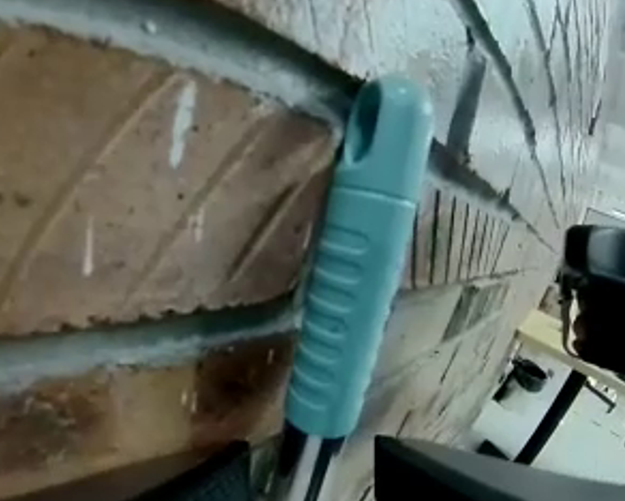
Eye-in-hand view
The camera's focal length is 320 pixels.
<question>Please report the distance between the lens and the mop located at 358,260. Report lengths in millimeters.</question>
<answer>Along the camera's viewing axis, the mop located at 358,260 is 78 mm out.</answer>
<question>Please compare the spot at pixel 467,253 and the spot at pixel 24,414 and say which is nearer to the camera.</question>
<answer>Between the spot at pixel 24,414 and the spot at pixel 467,253, the nearer to the camera turns out to be the spot at pixel 24,414.</answer>
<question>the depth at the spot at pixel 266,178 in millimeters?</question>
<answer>Looking through the camera, the spot at pixel 266,178 is about 71 mm away.</answer>
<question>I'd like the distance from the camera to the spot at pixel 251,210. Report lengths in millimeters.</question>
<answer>The picture puts the spot at pixel 251,210 at a depth of 72 mm.</answer>
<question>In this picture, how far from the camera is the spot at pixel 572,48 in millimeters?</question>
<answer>The camera sees the spot at pixel 572,48 at a depth of 271 mm.</answer>
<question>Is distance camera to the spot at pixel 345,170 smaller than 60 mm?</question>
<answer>no</answer>
